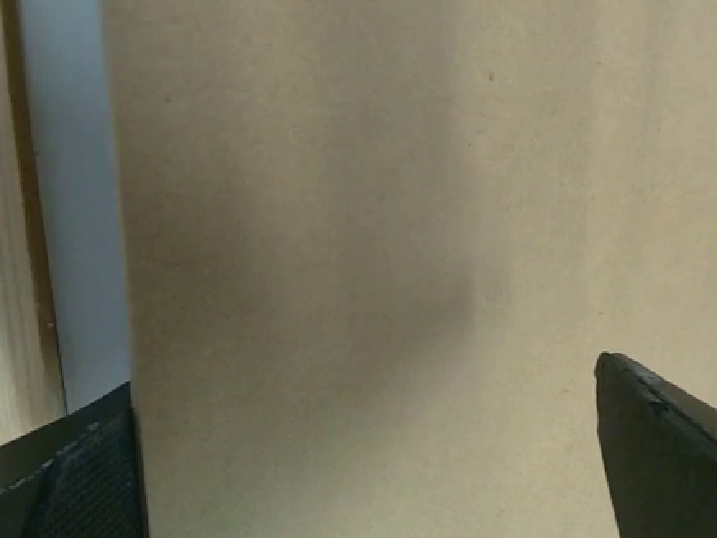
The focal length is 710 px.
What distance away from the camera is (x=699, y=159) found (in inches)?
9.50

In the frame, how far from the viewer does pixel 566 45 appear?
0.590 feet

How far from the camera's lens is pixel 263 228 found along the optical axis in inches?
5.20

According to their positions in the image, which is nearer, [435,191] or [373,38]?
[373,38]

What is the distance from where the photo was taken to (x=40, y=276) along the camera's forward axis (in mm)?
150

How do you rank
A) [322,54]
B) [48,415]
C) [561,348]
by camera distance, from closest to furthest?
1. [322,54]
2. [48,415]
3. [561,348]

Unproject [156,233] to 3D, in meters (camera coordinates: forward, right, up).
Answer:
(0.119, -0.033, 0.006)

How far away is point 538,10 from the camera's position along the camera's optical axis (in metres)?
0.17

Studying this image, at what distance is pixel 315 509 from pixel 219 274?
2.44 inches

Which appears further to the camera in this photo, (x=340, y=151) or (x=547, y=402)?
(x=547, y=402)

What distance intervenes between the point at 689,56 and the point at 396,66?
0.13 metres

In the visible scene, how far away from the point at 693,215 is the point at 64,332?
0.21m

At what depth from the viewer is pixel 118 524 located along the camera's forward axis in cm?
10.5

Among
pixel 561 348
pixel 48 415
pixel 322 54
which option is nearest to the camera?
pixel 322 54

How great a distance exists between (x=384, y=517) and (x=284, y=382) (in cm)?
5.4

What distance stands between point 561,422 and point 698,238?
9.1cm

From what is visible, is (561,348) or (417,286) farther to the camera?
(561,348)

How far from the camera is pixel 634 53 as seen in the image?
0.20 m

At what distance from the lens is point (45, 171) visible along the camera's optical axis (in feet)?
0.47

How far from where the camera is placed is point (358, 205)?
146mm

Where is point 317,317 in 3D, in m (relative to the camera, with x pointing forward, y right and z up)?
(0.146, -0.008, -0.010)

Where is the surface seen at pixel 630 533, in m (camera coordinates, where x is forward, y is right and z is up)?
(0.124, 0.049, -0.048)

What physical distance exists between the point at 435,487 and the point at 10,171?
125 millimetres
